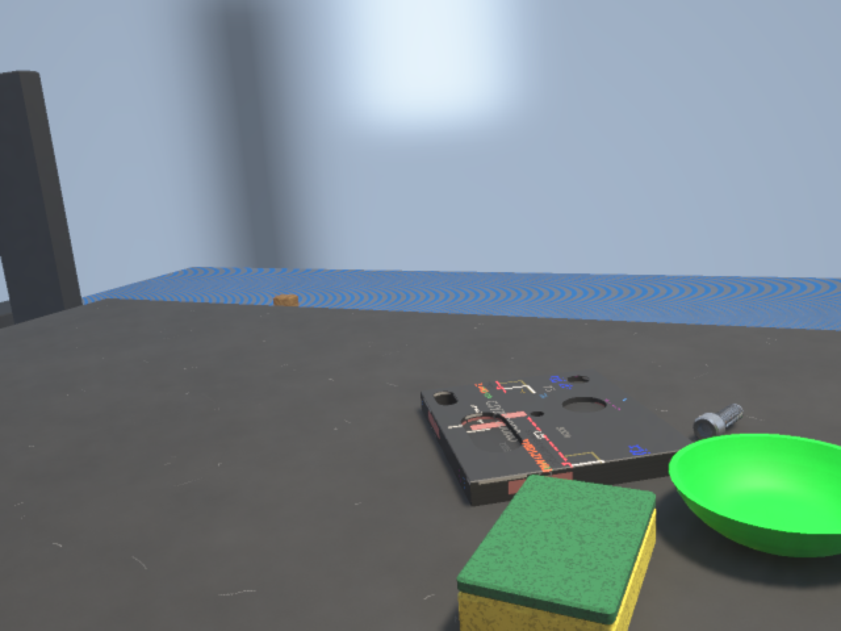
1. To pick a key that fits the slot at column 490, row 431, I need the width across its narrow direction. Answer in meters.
0.026
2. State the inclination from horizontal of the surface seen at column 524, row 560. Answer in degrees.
0
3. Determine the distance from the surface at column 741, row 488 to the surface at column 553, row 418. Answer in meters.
0.110
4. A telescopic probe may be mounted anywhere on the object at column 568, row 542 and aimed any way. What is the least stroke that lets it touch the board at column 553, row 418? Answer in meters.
0.022
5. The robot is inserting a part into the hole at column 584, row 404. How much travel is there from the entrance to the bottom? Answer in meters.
0.004
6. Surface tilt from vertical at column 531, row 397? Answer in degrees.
90
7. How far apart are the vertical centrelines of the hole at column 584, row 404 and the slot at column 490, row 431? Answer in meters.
0.066
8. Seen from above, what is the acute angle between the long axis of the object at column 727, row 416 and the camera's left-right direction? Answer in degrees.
42
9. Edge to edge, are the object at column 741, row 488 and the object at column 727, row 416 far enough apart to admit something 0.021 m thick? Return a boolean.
True
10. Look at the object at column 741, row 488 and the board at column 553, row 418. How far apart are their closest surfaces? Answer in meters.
0.017
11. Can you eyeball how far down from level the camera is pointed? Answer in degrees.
14
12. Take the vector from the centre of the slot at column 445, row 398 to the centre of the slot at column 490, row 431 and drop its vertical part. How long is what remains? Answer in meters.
0.062
